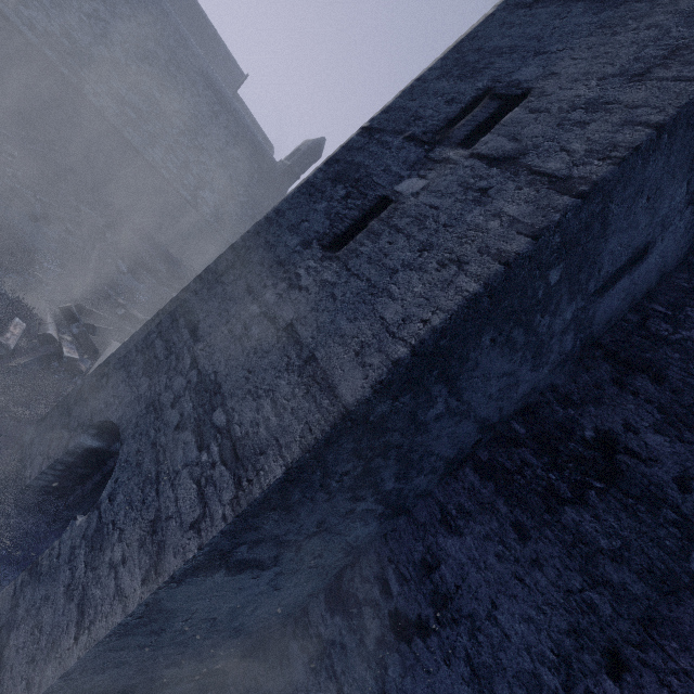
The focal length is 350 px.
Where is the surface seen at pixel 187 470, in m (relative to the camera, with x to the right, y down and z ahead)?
(-1.37, 1.06, 2.98)

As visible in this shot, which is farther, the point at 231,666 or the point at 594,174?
the point at 231,666

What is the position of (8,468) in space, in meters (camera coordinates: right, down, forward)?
(-4.10, 1.48, 4.20)

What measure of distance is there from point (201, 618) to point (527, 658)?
9.78ft

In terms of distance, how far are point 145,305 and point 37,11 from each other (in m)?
13.6

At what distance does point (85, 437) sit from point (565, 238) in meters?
5.36

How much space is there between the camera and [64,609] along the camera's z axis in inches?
111

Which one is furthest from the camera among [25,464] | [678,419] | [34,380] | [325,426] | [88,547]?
[34,380]

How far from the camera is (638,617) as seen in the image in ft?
9.75

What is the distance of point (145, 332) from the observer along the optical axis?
184 inches

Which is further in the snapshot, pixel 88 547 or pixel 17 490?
pixel 17 490

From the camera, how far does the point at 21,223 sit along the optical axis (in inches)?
357

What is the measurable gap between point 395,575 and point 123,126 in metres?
20.9

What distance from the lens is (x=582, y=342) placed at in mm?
4039

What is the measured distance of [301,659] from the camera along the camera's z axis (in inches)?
158

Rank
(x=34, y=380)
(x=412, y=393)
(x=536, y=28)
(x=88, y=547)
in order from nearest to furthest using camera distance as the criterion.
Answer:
1. (x=412, y=393)
2. (x=88, y=547)
3. (x=536, y=28)
4. (x=34, y=380)

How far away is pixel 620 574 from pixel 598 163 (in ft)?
11.6

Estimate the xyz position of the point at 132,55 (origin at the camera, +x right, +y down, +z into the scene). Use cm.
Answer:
(-1045, -1421, 1694)

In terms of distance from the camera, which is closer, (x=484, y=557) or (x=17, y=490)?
(x=484, y=557)

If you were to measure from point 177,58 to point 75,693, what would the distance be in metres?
26.1

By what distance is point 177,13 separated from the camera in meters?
27.1

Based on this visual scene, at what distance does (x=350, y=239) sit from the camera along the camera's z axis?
3.56m

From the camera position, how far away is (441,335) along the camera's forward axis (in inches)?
100
